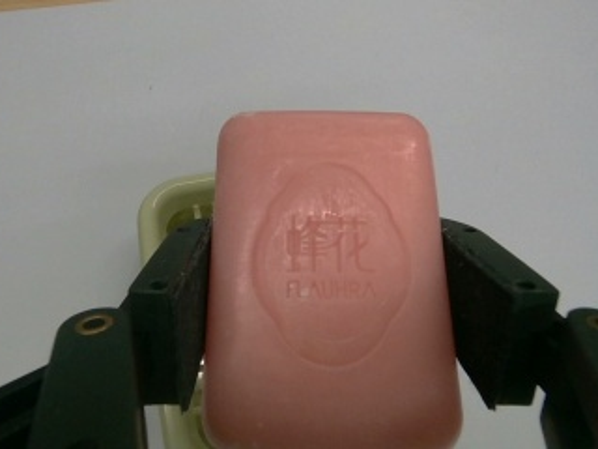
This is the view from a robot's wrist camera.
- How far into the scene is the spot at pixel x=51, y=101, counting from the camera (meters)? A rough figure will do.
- Roughly 0.23 m.
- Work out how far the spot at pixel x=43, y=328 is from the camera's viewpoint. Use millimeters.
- Roughly 172 mm.
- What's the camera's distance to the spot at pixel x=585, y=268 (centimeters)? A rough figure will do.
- Roughly 22 cm.
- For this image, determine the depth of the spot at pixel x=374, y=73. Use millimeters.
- Roughly 269 mm.
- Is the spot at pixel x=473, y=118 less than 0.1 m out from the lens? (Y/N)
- N.
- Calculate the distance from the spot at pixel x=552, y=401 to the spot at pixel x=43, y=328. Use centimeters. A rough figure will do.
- Roughly 19 cm.
